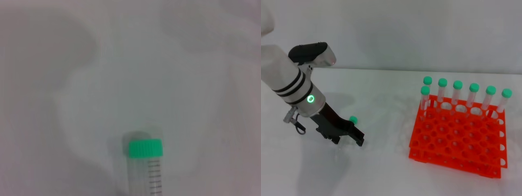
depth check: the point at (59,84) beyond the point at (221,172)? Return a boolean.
False
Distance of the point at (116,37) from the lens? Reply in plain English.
It's about 0.220 metres away.
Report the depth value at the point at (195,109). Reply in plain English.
About 0.234 metres from the camera.
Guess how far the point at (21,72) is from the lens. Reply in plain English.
It's about 0.194 metres away.
